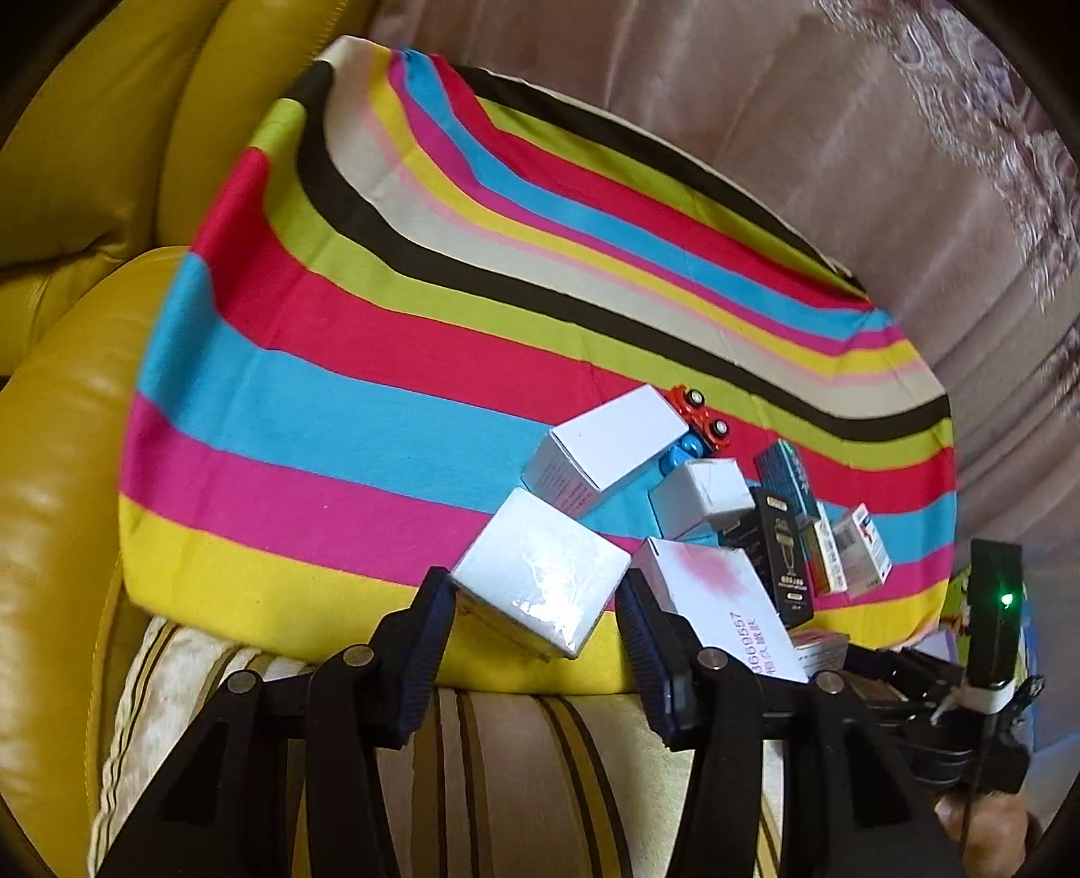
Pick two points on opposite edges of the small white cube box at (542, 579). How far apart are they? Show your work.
Physical span ~ 3.9 cm
Endpoints: (475, 538), (600, 614)
Span in the image = sqrt((600 - 475)**2 + (614 - 538)**2) = 146 px
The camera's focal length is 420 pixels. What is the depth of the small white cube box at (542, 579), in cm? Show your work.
Depth = focal length * physical span / span in the image = 420 * 3.9 / 146 = 11.2 cm
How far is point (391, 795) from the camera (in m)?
0.086
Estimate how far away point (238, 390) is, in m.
0.171
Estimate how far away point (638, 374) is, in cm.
30.5
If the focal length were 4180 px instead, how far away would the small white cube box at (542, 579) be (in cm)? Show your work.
Depth = focal length * physical span / span in the image = 4180 * 3.9 / 146 = 111.7 cm
